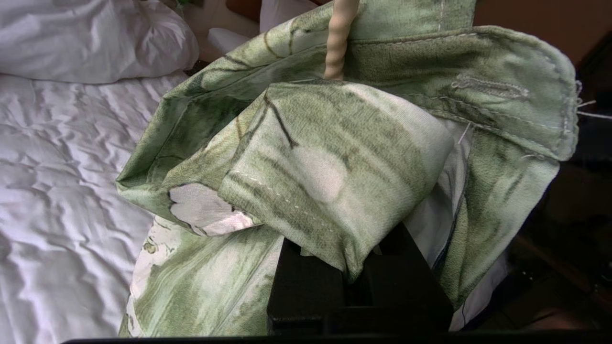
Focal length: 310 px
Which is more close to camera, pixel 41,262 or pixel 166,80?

pixel 41,262

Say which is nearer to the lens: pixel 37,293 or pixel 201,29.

pixel 37,293

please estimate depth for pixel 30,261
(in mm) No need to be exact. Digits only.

395

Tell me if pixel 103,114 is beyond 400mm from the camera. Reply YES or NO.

YES

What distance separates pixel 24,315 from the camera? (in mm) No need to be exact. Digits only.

349

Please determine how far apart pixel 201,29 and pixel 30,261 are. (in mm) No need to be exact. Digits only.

1865

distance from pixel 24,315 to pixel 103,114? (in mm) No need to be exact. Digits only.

482

